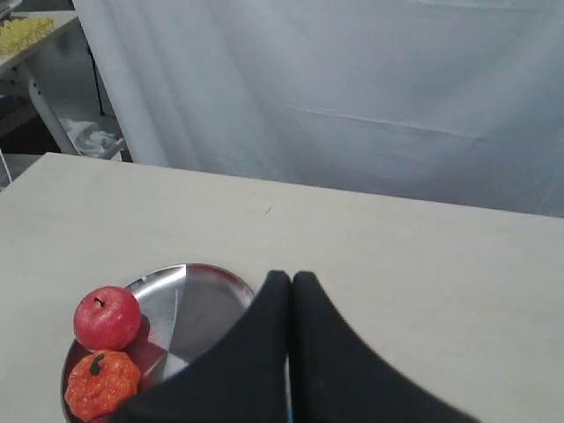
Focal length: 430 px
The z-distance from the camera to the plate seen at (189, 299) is 62.8 centimetres.
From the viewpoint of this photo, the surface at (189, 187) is 82.8 centimetres away.
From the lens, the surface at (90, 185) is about 88.4 centimetres away.
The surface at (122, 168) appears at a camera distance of 90.8 centimetres.
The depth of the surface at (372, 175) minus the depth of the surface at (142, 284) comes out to 51.4 centimetres.
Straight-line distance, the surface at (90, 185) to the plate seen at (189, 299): 39.9 centimetres.
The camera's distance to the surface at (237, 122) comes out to 118.5 centimetres.
